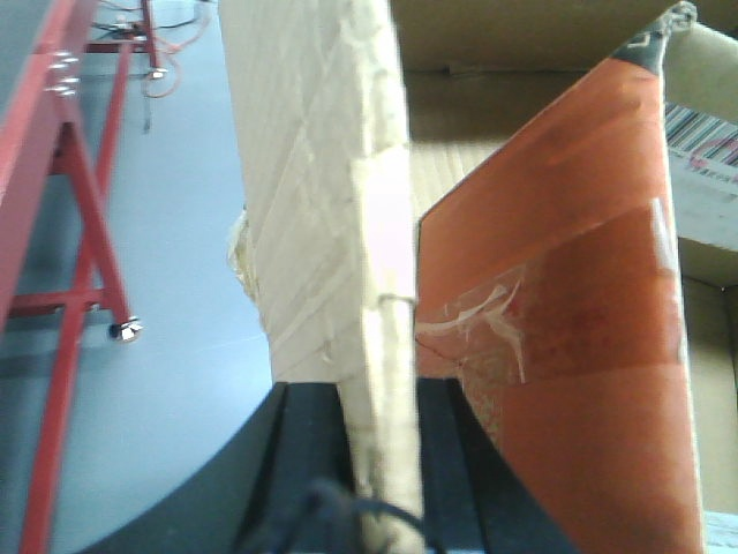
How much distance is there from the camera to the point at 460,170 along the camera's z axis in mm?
315

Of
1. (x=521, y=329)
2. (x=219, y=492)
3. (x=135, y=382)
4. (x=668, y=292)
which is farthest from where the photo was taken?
(x=135, y=382)

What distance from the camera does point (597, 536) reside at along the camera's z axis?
151 mm

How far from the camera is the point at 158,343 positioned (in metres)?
1.346

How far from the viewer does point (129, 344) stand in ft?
4.380

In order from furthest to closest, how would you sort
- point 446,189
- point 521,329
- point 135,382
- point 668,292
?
point 135,382, point 446,189, point 521,329, point 668,292

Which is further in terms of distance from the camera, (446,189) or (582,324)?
(446,189)

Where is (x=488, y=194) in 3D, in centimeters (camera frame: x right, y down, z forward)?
(5.2, -2.3, 22.5)

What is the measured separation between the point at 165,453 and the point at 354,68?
4.107ft

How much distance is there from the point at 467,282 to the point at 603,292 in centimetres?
8.6

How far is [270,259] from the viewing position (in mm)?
183

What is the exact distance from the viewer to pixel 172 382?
50.67 inches

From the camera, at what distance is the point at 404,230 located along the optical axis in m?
0.089

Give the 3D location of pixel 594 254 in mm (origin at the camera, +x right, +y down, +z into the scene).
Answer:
(64, 1, 155)

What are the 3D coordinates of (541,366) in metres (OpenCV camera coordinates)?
(0.058, 0.036, 0.179)

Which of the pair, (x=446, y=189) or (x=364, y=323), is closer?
(x=364, y=323)

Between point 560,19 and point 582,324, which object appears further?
point 560,19

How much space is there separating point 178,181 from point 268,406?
170.4cm

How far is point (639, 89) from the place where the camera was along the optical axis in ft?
0.481

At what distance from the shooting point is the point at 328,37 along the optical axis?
0.103 metres

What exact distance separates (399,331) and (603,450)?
0.094 m

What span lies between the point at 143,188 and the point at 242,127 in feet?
5.139

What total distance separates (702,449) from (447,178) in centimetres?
20.2
